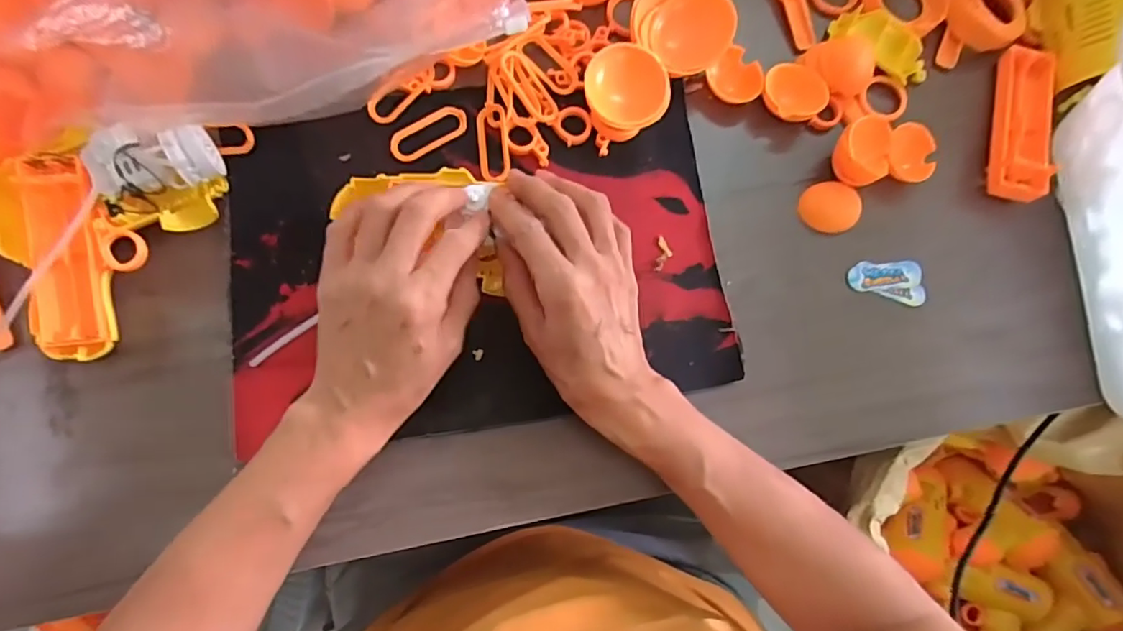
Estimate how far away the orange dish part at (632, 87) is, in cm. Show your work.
Opposite edges: (627, 42), (627, 131)
True size ~ 5.9 cm
Apparent size = 131 - 42 = 89 px
Focal length ~ 560 px
Distance from the camera = focal length * true size / apparent size = 560 * 5.9 / 89 = 37.1 cm
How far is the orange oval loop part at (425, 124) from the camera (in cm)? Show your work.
Opposite edges: (391, 153), (465, 113)
True size ~ 5.6 cm
Apparent size = sqrt((465 - 391)**2 + (153 - 113)**2) = 84 px
Distance from the camera = focal length * true size / apparent size = 560 * 5.6 / 84 = 37.3 cm
